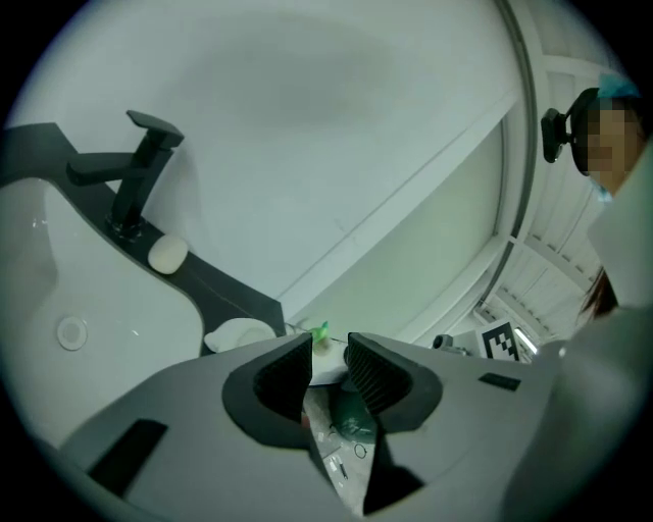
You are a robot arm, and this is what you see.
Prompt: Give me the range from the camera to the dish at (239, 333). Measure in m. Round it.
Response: 0.17 m

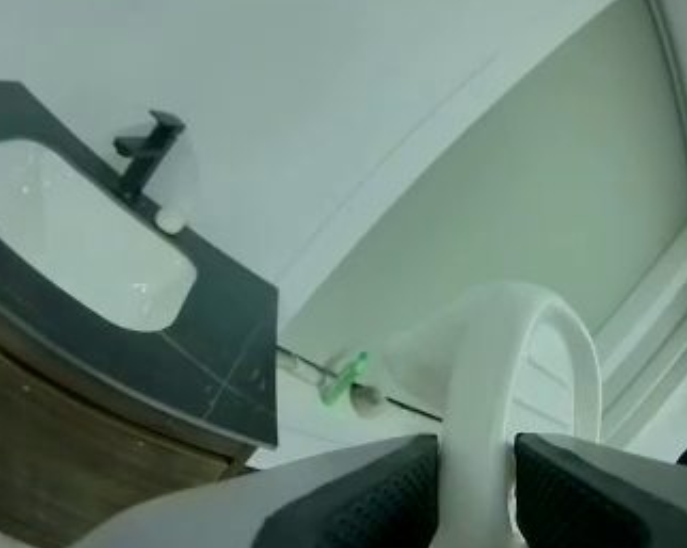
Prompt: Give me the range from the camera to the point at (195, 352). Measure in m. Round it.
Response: 0.48 m

